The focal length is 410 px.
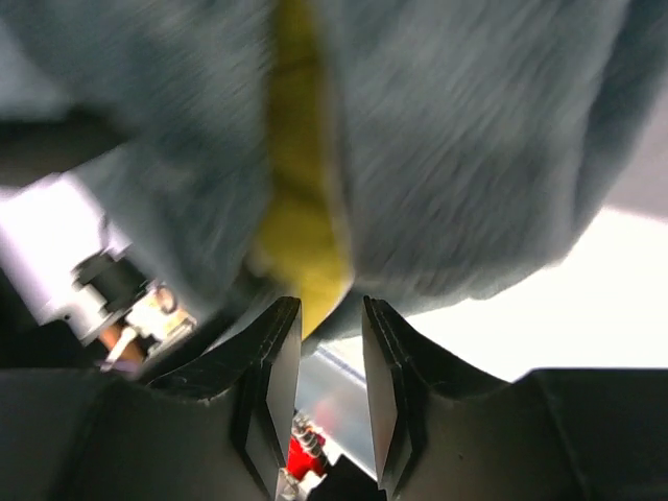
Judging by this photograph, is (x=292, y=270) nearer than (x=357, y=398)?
Yes

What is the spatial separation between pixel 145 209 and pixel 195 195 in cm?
2.4

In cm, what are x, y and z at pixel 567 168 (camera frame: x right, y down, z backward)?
(7.3, -2.5, -12.6)

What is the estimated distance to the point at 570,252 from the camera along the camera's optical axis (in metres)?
0.151

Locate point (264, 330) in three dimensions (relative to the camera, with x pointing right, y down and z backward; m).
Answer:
(-0.017, 0.021, -0.106)

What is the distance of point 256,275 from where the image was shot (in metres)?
0.176

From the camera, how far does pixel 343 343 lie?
400 mm

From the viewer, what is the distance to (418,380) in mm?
73

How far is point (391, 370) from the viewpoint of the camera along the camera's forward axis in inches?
3.23

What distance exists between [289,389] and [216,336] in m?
0.060

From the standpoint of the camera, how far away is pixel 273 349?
9.4cm

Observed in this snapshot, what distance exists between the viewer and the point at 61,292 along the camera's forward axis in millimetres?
500

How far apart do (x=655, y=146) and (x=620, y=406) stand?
108 mm

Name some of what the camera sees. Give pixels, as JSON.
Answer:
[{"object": "pillow", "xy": [297, 209]}]

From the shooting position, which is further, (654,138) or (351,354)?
(351,354)

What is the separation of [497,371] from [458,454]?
21.4cm

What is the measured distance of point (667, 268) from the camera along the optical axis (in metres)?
0.131
